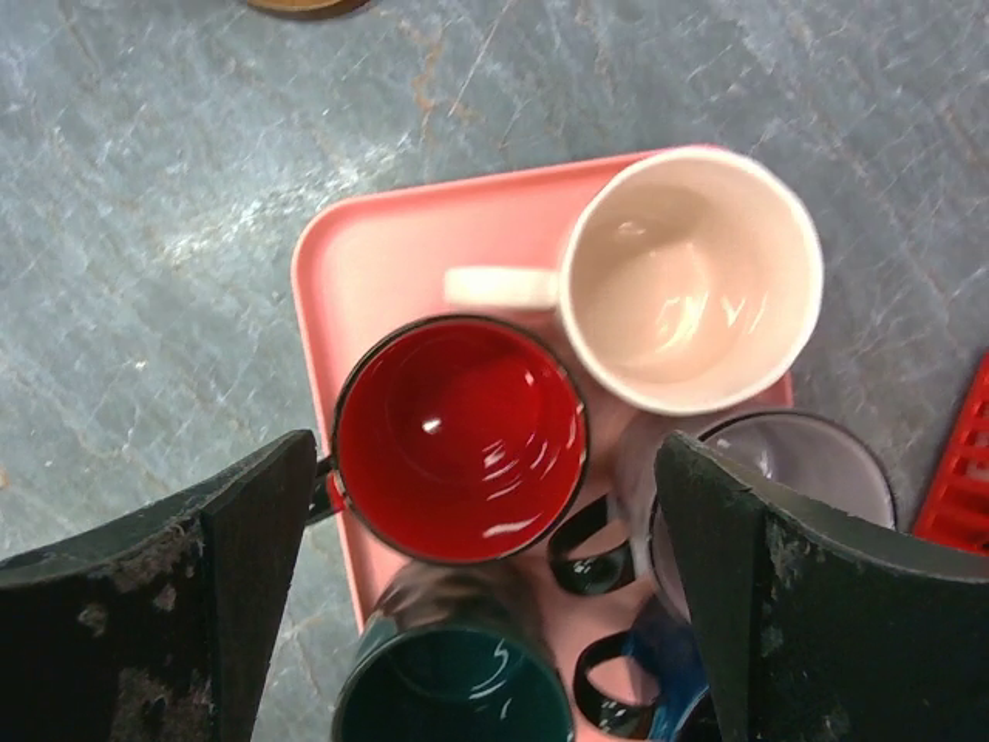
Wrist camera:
**If the arms must not cross, with one working from the image's left and the other from its right, which object goes to the right arm, the red mug seen at <458, 459> or the cream mug seen at <685, 286>?**
the cream mug

**Relative to the red basket seen at <952, 518>, is steering to the right a move away from or toward it?**
toward

**If the red mug seen at <458, 459> were in the middle of the frame, which direction, right or left, would the camera turn to put the cream mug seen at <685, 286> there instead?**
right

**Scanning upward from the bottom edge of the image, which of the green mug seen at <455, 660> or the cream mug seen at <685, 286> do you hit first?**
the green mug

